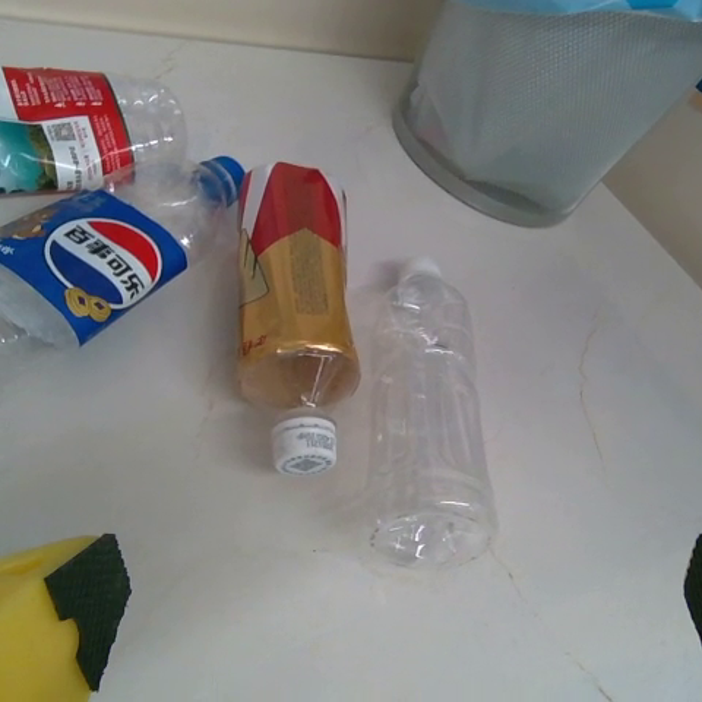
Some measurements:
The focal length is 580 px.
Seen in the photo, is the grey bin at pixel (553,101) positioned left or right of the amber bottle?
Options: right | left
right
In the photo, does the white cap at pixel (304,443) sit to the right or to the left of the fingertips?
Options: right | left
left
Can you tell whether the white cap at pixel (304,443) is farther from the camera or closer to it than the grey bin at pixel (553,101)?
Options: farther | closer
closer
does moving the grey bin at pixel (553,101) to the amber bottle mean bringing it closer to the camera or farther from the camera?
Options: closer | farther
closer
